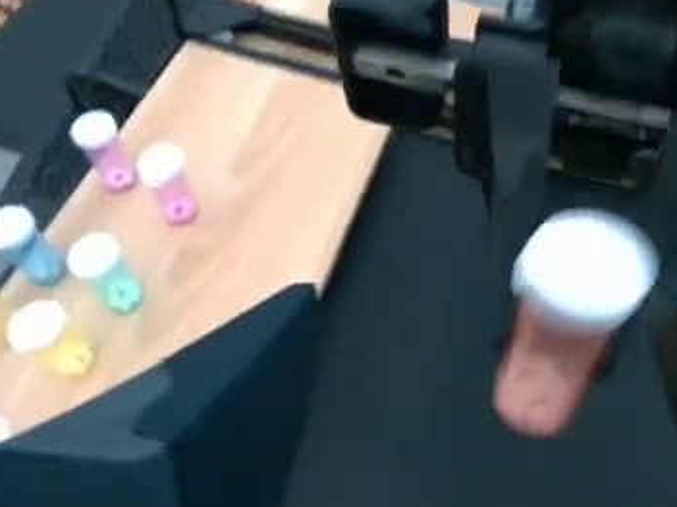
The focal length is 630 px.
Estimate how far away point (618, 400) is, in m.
0.453
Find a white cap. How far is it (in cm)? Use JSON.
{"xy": [585, 265], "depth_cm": 13.5}
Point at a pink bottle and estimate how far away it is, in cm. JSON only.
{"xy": [93, 132], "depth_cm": 40.5}
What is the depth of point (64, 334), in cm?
34.0
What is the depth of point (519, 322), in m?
0.154
